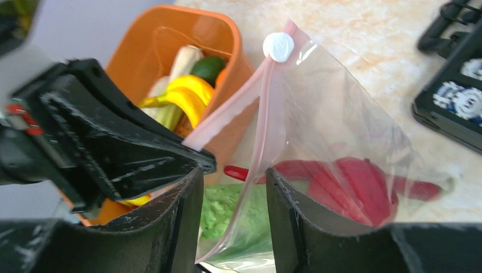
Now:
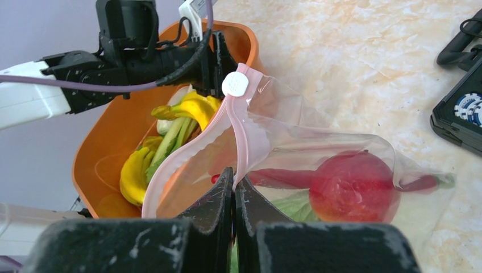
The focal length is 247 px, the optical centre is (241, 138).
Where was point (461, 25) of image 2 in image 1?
[441, 9]
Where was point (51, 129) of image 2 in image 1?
hidden
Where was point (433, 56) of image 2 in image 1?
[414, 40]
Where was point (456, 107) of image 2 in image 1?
[434, 95]
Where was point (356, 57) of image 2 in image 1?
[338, 41]
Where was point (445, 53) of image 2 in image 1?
[425, 38]
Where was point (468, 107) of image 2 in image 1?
[446, 96]
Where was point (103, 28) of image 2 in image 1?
moved
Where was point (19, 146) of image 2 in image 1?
out of view
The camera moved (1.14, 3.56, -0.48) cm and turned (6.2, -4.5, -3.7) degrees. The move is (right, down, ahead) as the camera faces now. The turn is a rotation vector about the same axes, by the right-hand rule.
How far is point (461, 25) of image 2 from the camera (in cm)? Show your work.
In image 1: (441, 9)
Lens distortion: small
Without the rotation = (441, 9) rotated by (-6.2, 4.5, 3.7) degrees = (472, 47)
Shift in y = 47 − 25 = 22 px
Pixels from centre = 47 − 138 = -91 px
Depth = (focal length × move down − pixels from centre × move ahead) ÷ shift = (247 × 3.56 − (-91) × (-0.48)) ÷ 22 = (879.32 − 43.68) ÷ 22 = 835.64 ÷ 22 = 38.0 cm
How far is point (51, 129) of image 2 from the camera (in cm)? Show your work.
In image 1: hidden, so can't triangulate
Estimated depth ≈ 60.2 cm
